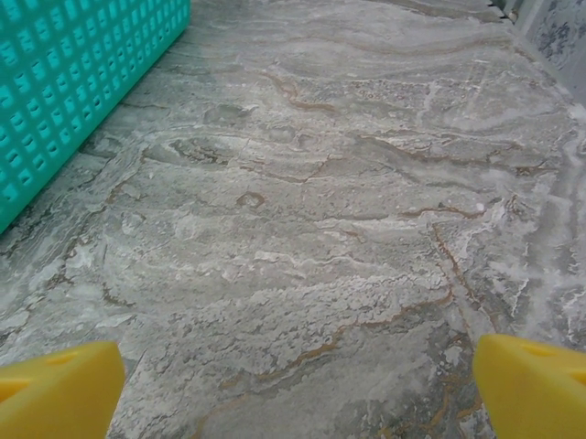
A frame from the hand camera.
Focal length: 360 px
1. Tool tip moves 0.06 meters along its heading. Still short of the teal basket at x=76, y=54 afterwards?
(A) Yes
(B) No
A
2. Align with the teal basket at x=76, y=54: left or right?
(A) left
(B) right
A
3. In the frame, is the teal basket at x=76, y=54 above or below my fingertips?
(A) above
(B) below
A
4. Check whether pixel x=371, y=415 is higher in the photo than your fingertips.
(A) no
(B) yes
A
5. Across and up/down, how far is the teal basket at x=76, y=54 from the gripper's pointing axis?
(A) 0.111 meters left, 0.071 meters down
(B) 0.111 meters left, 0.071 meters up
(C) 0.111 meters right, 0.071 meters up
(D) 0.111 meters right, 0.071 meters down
B
